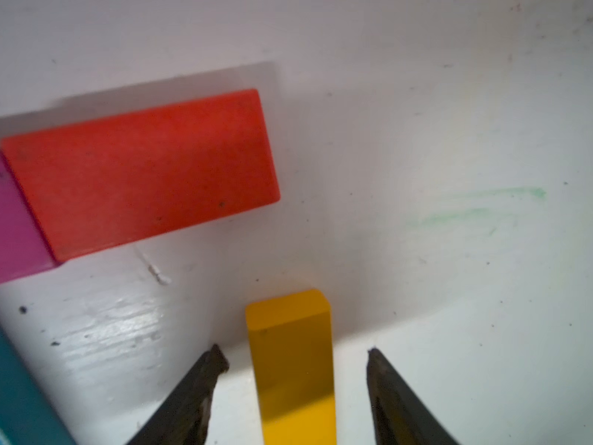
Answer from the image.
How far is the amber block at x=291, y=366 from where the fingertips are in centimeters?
Roughly 1.5 centimeters

